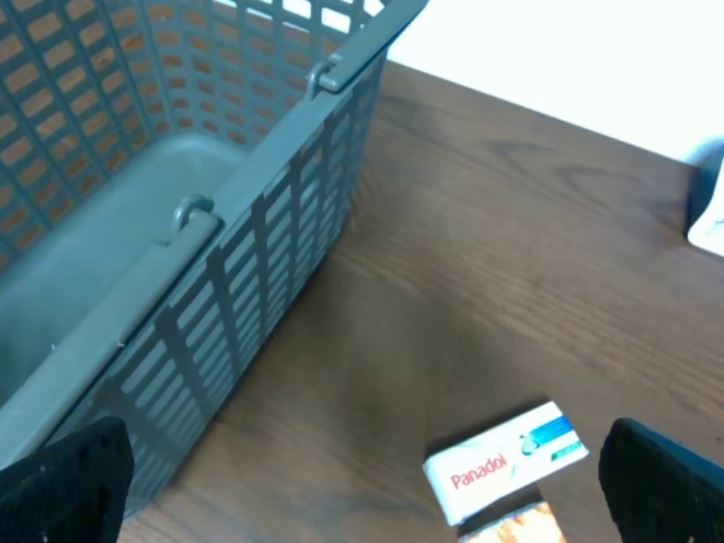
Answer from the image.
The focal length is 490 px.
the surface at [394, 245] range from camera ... 20.8 inches
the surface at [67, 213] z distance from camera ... 18.3 inches
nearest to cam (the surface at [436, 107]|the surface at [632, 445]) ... The surface at [632, 445]
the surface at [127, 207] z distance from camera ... 19.2 inches
